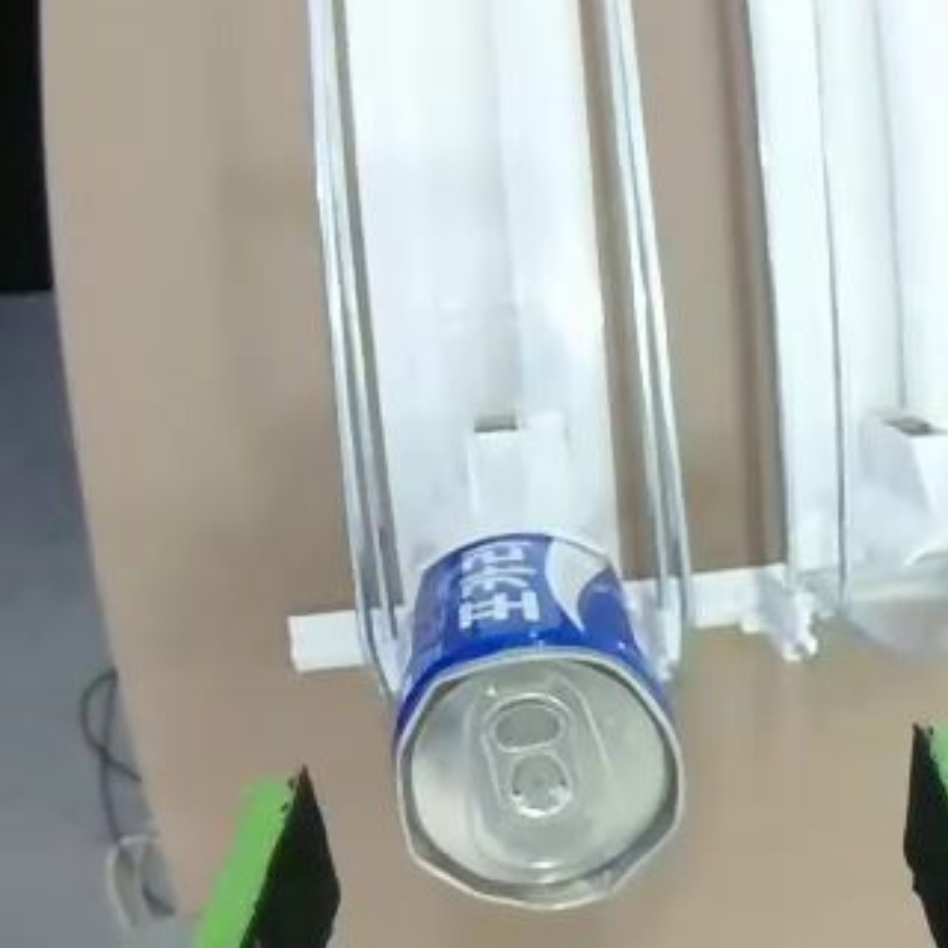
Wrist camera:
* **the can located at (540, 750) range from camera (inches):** 7.1
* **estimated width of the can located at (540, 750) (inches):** 1.8
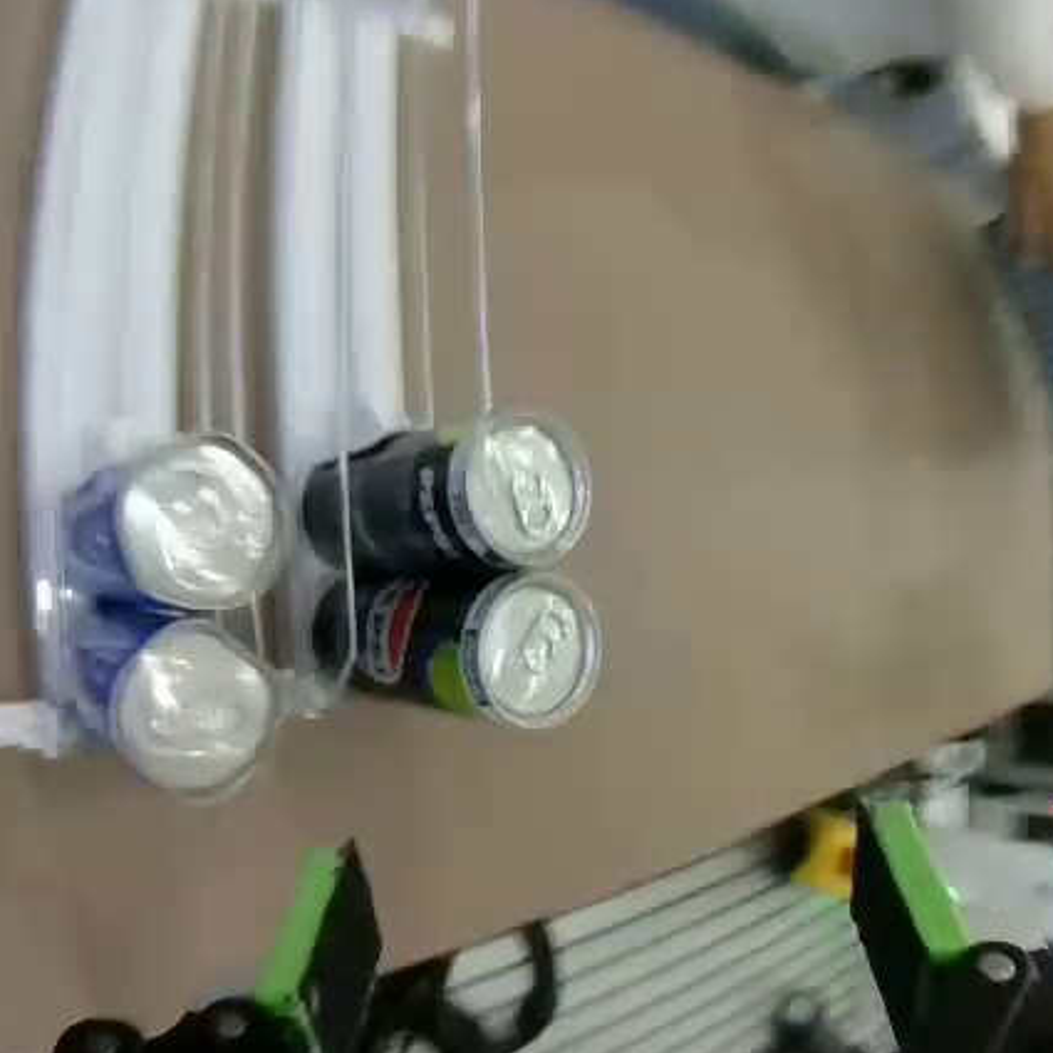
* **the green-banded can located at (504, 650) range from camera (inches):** 12.0
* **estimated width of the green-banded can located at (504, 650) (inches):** 1.8
